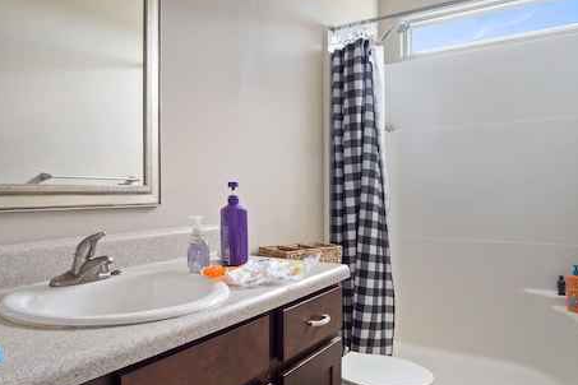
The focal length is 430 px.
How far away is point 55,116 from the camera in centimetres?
112

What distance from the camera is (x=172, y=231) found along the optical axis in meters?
1.36

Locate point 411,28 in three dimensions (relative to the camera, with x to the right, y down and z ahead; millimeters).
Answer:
(844, -1130, 2996)

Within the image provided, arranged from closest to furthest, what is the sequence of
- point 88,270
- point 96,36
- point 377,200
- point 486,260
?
1. point 88,270
2. point 96,36
3. point 377,200
4. point 486,260

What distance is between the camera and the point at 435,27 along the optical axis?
2.93m

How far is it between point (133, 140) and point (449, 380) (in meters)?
2.12

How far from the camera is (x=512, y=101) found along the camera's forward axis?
252cm

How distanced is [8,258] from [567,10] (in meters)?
3.04

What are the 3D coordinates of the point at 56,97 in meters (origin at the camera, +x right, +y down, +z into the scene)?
(-0.62, -0.25, 1.13)

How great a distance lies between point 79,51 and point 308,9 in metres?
1.33

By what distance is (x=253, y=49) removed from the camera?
181 cm

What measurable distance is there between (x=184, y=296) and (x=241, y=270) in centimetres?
16

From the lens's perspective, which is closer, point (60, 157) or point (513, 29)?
point (60, 157)

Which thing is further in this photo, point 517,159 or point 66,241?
point 517,159

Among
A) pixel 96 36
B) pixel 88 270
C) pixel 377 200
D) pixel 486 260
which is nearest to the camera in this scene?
pixel 88 270

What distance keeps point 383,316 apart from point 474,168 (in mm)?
1108

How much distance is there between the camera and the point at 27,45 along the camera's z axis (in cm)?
106

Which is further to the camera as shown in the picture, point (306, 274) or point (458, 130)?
point (458, 130)

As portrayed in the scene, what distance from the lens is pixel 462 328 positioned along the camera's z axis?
103 inches

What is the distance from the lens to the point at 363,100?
7.21 ft

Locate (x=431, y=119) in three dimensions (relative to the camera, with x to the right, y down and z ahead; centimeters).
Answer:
(90, -46, 274)

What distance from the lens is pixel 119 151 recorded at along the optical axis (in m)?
1.27

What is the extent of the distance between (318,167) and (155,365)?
5.55 ft
